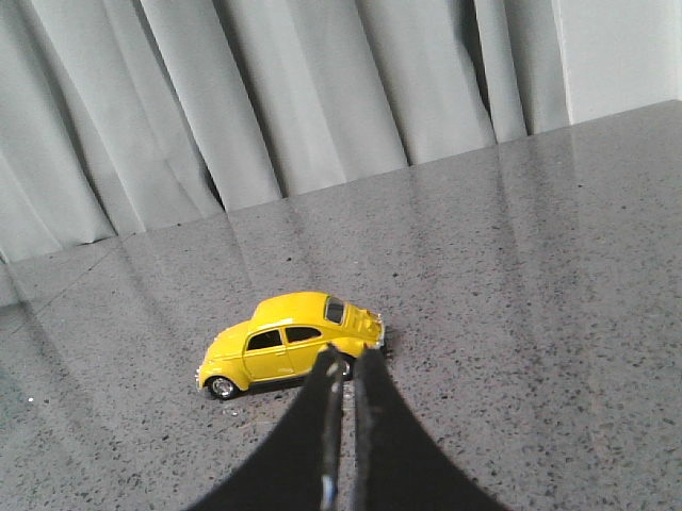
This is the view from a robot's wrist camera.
Is the car to the gripper's left or to its right? Use a full sentence.
Answer:
From the hand's current position, the car is to the left.
Checking: how far is the car from my camera right now? [centimeters] Use a full sentence.
Answer:
The picture puts the car at a depth of 28.6 centimeters.
